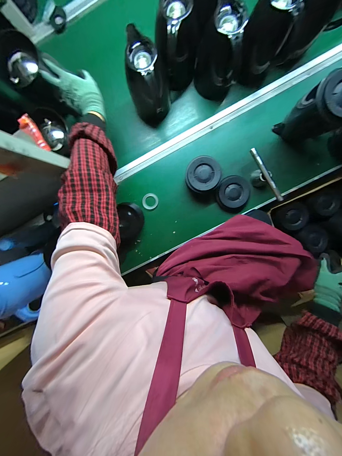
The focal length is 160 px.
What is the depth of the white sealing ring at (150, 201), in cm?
62.8
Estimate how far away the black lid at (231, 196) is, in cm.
60.3
